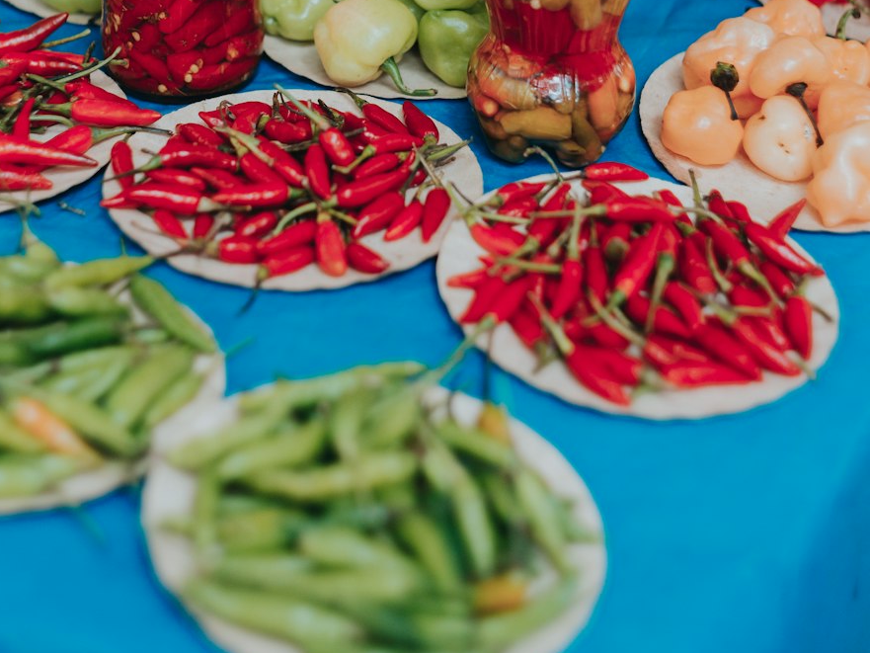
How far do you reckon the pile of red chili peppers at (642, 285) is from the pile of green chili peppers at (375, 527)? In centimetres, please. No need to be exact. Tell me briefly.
Straight line: 13 cm.
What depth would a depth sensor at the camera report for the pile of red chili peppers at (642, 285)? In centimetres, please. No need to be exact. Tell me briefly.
About 74 cm from the camera.
